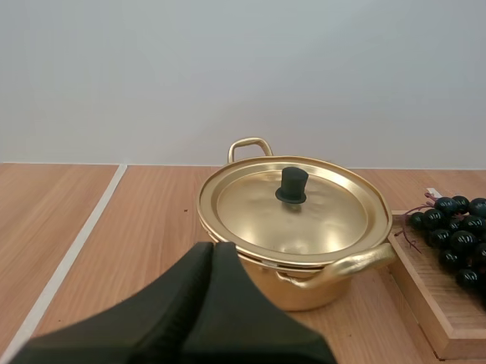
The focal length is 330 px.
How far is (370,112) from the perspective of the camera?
46.0 cm

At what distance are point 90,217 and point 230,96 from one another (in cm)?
23.5

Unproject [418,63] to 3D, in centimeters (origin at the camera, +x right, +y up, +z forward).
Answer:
(23.7, 16.1, 42.5)

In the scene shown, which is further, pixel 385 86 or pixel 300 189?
pixel 385 86

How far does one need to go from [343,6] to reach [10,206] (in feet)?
1.560

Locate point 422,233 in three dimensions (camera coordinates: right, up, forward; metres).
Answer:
(0.196, -0.056, 0.350)

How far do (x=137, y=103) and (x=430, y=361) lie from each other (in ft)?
1.404

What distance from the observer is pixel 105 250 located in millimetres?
337

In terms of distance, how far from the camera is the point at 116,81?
43.0 cm

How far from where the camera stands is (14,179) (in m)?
0.450

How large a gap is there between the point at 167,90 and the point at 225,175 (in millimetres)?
180

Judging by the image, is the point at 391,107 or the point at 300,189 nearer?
the point at 300,189

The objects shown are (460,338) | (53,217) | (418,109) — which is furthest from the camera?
(418,109)

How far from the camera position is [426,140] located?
19.14 inches

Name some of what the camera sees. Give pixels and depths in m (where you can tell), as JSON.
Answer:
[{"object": "golden lid", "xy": [290, 214], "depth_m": 0.272}, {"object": "golden pot", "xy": [311, 289]}]

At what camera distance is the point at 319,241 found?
248mm

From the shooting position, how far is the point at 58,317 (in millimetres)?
268

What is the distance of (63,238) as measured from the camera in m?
0.351
